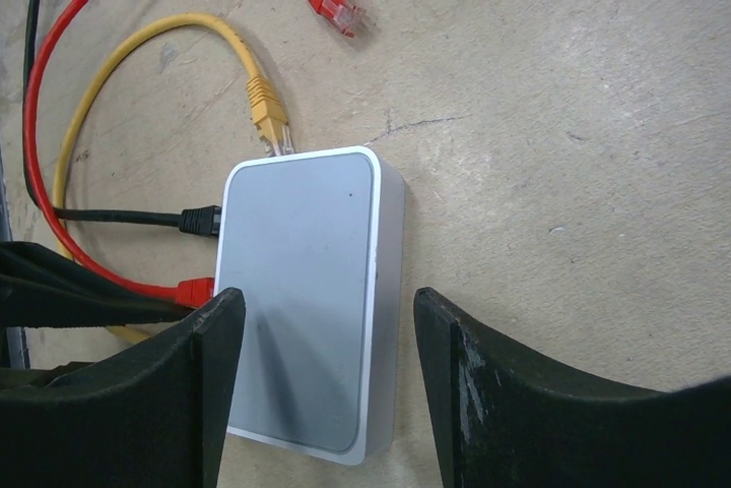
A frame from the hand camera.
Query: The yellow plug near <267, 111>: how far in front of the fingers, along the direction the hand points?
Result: About 8.7 cm along the axis.
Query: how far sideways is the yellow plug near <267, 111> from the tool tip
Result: I'd say 2.6 cm left.
